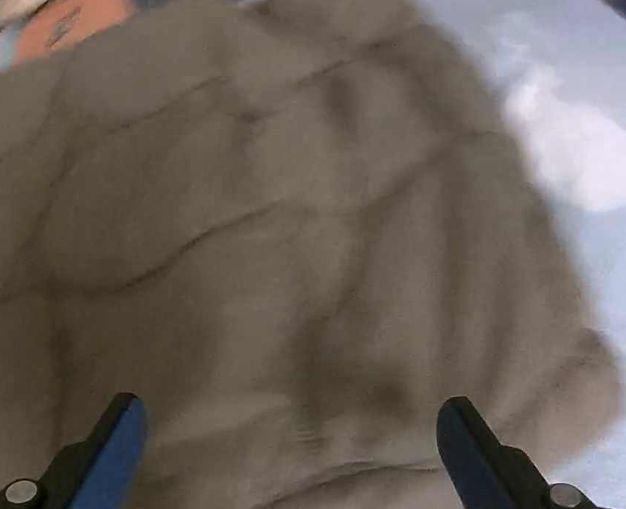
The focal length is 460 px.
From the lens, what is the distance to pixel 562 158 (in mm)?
262

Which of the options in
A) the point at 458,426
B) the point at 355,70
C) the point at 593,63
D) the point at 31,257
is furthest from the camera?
the point at 593,63

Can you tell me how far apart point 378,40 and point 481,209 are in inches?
5.44

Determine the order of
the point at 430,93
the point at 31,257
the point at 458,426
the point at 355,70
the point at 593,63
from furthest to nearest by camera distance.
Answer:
the point at 593,63
the point at 355,70
the point at 430,93
the point at 31,257
the point at 458,426

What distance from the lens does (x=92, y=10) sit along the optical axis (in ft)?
1.462

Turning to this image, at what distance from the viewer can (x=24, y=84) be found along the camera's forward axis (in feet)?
0.730

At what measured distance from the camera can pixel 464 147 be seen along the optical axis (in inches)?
7.21

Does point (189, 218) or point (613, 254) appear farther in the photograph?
point (613, 254)

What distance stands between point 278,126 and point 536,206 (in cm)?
12.0

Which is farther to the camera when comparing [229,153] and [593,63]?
[593,63]

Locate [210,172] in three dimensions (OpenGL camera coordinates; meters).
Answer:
(-0.045, 0.036, -0.194)

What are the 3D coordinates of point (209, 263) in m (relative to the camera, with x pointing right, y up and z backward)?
(-0.040, -0.003, -0.173)

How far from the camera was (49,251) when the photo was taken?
0.603 ft

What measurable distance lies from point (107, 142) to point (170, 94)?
0.043 meters

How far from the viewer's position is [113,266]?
17.7cm

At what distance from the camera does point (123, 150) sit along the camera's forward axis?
0.202m

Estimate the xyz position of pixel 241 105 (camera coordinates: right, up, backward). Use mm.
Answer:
(-35, 75, -218)

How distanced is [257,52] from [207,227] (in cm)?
11.5

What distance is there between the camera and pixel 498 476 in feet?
0.249

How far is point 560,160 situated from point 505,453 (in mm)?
241

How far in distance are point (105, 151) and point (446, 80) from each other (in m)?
0.170

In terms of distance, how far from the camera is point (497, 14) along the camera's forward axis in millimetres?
369
